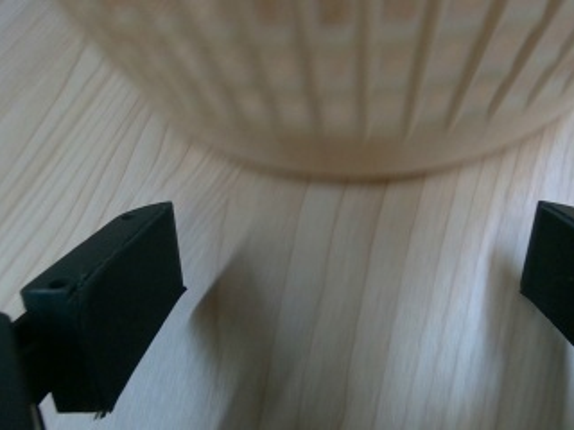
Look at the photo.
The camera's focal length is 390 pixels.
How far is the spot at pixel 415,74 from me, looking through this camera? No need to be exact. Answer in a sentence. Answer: Its depth is about 84 millimeters.
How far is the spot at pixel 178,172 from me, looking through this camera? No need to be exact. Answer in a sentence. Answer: Its depth is about 132 millimeters.
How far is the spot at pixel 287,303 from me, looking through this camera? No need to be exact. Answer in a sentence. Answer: Its depth is about 107 millimeters.
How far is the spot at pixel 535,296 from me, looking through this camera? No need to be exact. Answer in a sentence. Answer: Its depth is about 85 millimeters.
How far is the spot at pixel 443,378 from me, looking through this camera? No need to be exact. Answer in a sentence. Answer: Its depth is about 92 millimeters.
